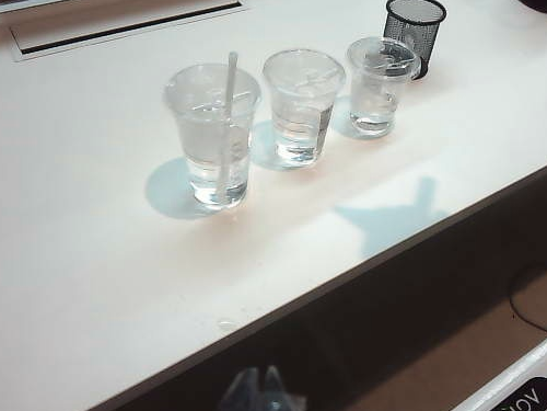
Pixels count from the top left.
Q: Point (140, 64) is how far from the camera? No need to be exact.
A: About 78 cm
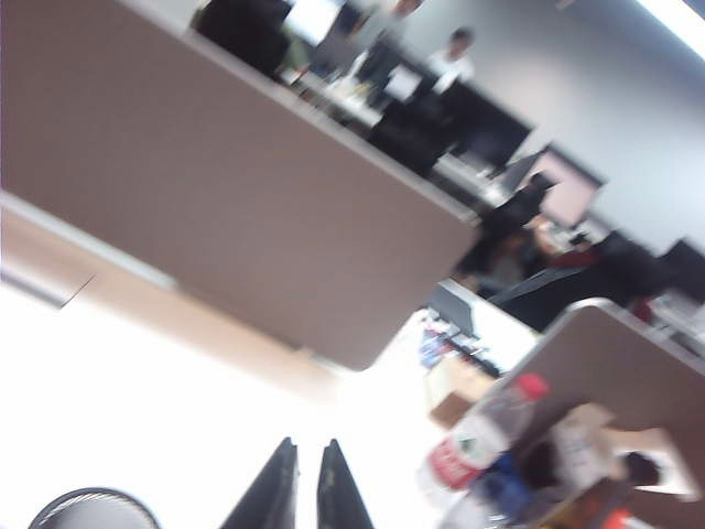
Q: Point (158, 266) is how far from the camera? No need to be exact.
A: About 75 cm
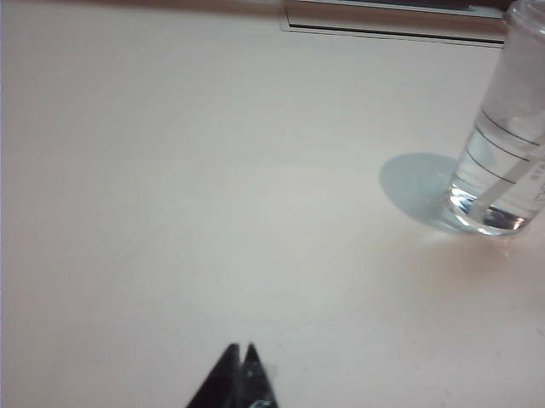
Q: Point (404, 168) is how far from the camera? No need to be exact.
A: About 35 cm
